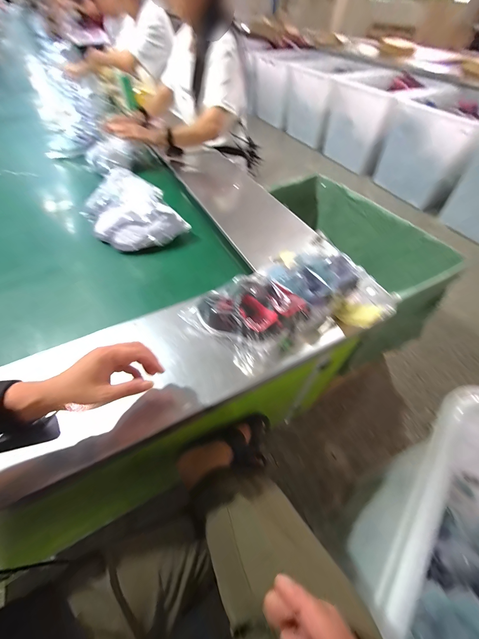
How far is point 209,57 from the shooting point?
36.97 inches

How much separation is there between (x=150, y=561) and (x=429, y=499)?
1.495 feet

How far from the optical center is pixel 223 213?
1.188 meters

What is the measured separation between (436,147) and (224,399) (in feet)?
8.850

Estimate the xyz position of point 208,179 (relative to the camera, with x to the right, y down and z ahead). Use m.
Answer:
(-0.138, -0.614, 1.112)

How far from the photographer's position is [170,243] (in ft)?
2.361

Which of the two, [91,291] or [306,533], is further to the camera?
[91,291]

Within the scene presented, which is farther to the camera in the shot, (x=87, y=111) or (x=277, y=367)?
(x=87, y=111)

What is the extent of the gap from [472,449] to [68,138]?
1.756 metres

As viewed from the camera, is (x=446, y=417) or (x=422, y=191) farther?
(x=422, y=191)

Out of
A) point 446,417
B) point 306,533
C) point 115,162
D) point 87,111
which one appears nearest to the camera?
point 306,533

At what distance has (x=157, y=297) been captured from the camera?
2.157 feet

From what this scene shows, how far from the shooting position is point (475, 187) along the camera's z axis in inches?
73.42

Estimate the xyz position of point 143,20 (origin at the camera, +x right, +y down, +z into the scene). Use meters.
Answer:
(-0.485, -1.510, 1.276)

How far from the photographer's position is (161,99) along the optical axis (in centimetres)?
138.5

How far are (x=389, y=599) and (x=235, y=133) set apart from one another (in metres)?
1.411

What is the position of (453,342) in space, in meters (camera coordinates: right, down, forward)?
(1.160, 0.127, 1.367)

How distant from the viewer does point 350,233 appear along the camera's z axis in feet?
3.764

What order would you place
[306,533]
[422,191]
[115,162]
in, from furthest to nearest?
[422,191] > [115,162] > [306,533]

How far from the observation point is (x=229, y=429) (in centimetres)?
65.3

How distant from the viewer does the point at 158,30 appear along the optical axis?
4.196 ft

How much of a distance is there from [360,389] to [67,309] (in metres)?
1.143

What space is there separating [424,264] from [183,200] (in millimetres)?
992
